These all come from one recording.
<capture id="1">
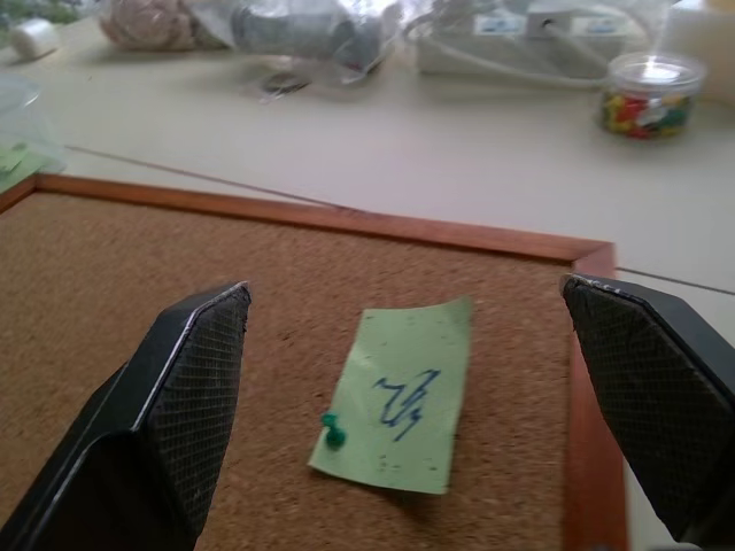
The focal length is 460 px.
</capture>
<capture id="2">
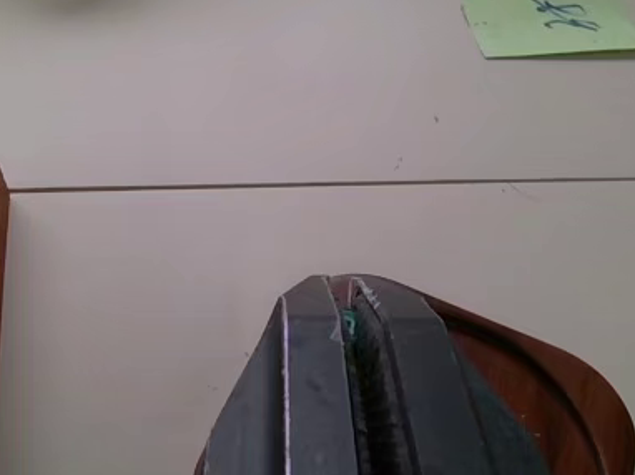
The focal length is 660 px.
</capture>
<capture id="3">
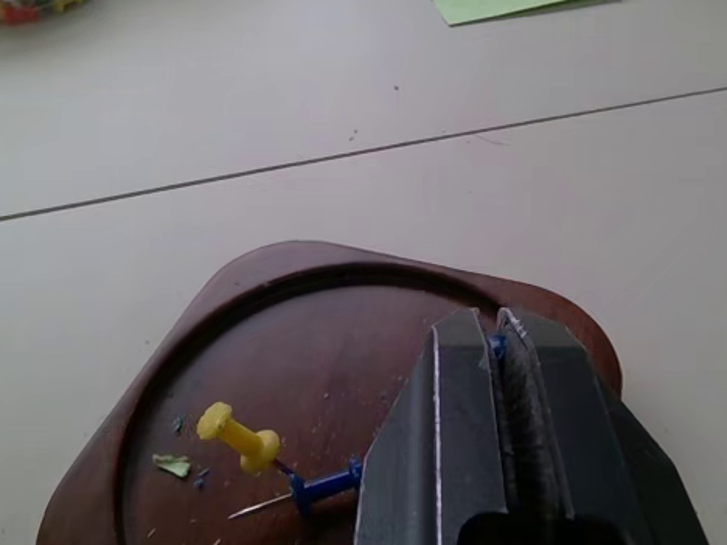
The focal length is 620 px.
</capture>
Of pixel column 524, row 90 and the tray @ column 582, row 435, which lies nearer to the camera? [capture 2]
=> Closer: the tray @ column 582, row 435
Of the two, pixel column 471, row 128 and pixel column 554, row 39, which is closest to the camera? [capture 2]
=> Pixel column 471, row 128 sits closer.
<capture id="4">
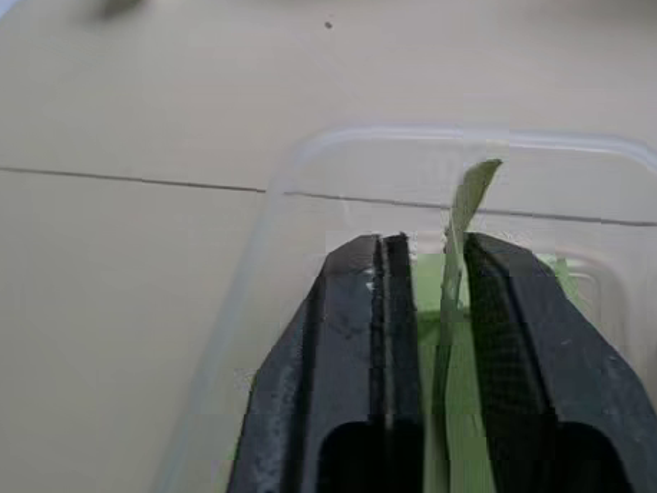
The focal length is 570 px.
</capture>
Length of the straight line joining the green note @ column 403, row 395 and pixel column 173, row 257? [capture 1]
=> Looks like 154 millimeters.
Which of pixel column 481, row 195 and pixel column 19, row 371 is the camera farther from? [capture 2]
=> Pixel column 481, row 195 is further away.
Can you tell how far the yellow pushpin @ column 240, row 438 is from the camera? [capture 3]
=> It's roughly 114 millimeters from the lens.
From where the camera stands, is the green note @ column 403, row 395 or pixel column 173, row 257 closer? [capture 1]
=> The green note @ column 403, row 395 is closer to the camera.
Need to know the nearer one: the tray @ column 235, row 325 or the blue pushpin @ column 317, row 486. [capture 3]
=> The blue pushpin is the nearer one.
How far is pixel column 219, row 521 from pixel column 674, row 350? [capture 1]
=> ~142 millimeters
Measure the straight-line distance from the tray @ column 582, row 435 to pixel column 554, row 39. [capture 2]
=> Best guess: 217 millimeters.
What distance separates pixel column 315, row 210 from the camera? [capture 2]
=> Somewhere near 230 millimeters.
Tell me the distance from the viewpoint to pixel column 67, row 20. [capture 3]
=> Maybe 312 millimeters.
